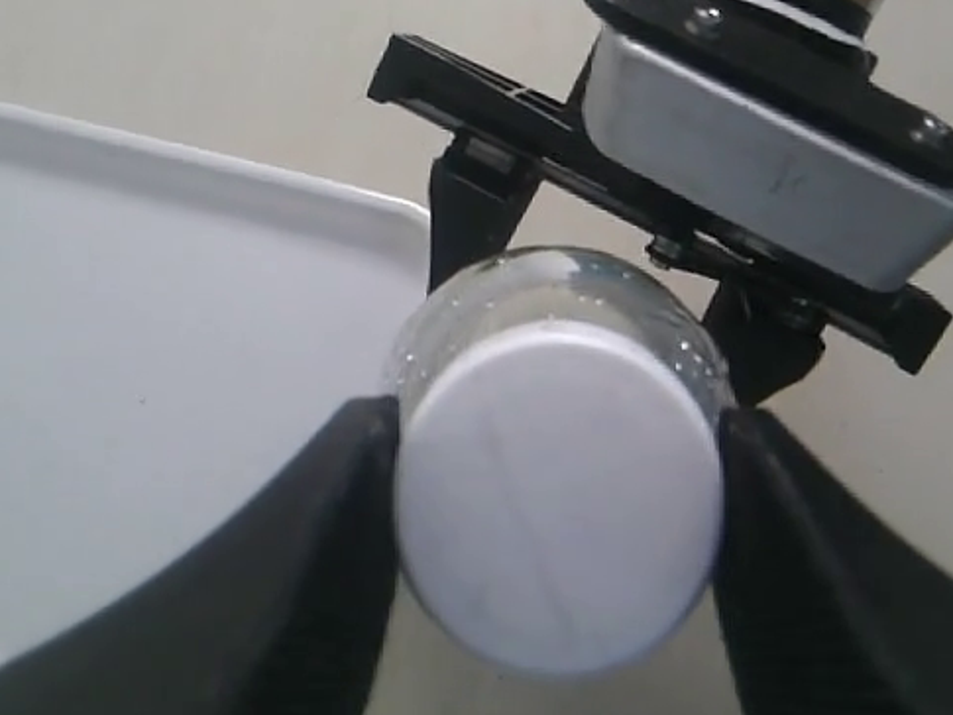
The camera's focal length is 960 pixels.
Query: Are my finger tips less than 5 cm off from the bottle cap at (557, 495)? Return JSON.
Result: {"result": true}
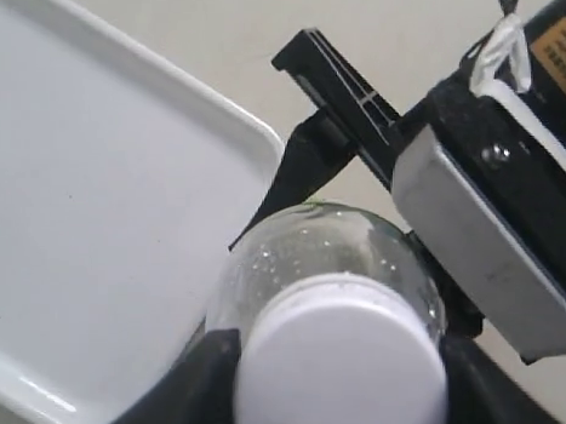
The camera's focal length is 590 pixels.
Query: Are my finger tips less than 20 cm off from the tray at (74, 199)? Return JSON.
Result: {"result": false}
